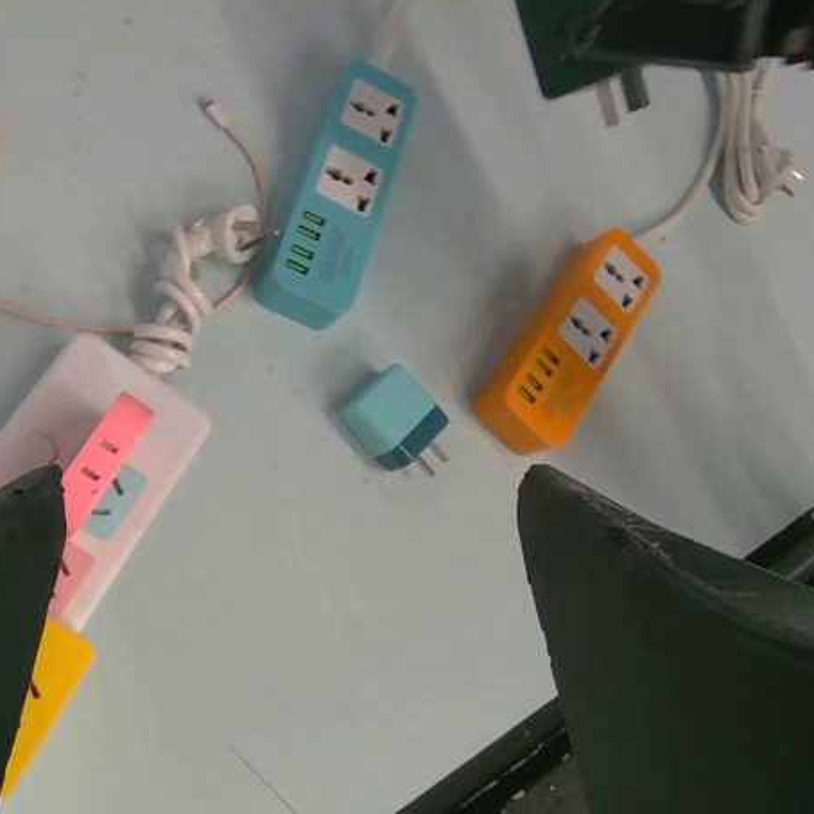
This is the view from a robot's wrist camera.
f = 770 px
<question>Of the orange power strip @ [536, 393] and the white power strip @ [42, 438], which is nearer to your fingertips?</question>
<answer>The white power strip is the nearer one.</answer>
